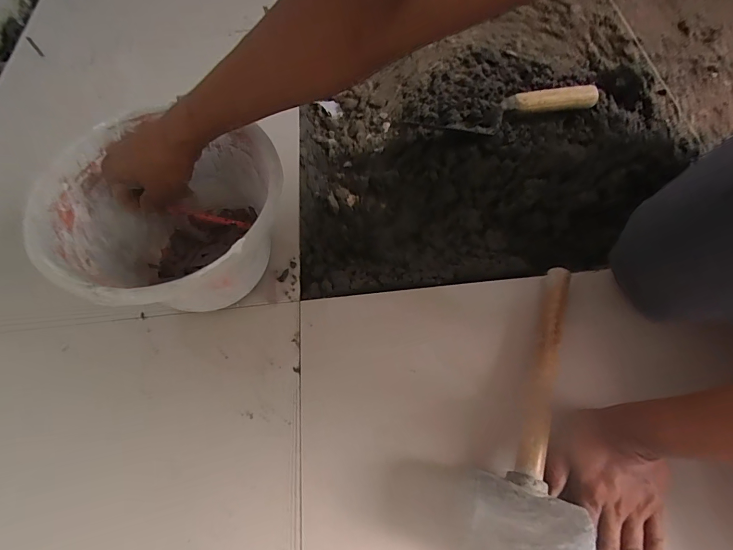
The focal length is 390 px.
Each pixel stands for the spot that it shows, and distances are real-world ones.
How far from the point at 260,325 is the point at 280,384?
0.08 m

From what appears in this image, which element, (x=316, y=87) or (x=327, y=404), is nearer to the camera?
(x=316, y=87)

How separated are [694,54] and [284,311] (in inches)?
33.72

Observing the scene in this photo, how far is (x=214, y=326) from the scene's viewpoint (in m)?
0.49

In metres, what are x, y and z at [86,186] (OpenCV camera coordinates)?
(-0.321, -0.101, 0.441)

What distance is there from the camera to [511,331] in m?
0.46

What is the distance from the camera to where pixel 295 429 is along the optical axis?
0.43 m

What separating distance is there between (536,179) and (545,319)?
0.664ft

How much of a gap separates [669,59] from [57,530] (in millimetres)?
1140

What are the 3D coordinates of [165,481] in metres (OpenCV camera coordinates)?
(-0.220, 0.226, 0.422)

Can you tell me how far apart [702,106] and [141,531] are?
3.286ft

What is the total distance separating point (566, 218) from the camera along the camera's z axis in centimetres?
51.1

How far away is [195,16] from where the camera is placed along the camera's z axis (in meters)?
1.16

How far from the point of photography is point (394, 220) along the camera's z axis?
1.963 feet

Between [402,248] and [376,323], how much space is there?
0.12m

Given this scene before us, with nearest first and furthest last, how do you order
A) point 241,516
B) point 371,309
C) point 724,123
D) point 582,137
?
point 241,516, point 371,309, point 582,137, point 724,123

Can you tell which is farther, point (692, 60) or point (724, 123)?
point (692, 60)

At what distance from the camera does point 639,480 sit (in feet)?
1.19

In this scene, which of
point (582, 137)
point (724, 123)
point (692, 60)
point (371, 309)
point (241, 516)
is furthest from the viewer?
point (692, 60)

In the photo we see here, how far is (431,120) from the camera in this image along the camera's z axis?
64.8 centimetres

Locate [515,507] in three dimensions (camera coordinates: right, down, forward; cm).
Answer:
(13.0, 20.2, 33.4)

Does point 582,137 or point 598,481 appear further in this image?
point 582,137

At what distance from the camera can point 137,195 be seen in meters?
0.41
